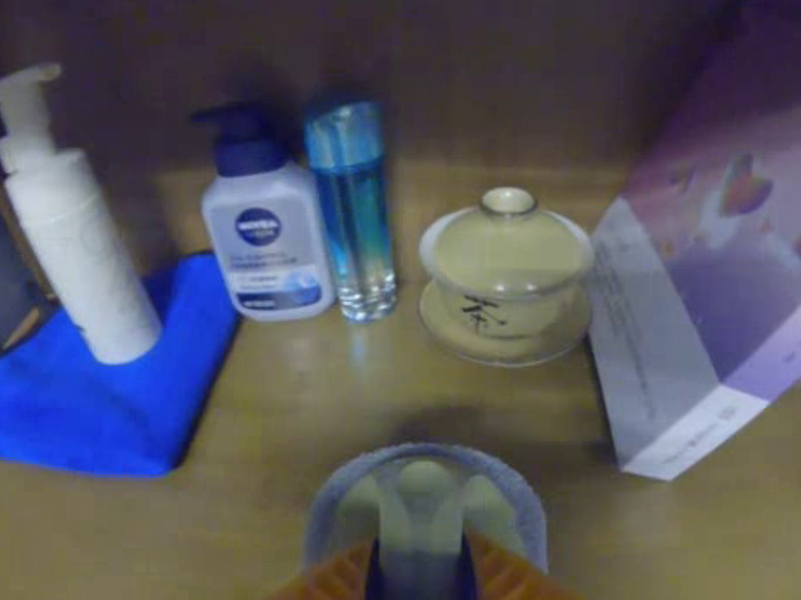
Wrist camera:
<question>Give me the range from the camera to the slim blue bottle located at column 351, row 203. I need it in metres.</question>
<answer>0.25 metres</answer>
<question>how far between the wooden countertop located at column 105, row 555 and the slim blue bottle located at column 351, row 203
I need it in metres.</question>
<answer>0.21 metres</answer>
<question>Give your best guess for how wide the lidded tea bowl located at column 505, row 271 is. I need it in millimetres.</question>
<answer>70 millimetres</answer>
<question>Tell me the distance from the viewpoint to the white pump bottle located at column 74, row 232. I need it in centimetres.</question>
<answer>22 centimetres</answer>
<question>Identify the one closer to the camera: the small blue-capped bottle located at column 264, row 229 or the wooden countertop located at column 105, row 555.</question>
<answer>the wooden countertop</answer>
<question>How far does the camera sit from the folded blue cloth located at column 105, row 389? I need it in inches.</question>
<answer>9 inches</answer>
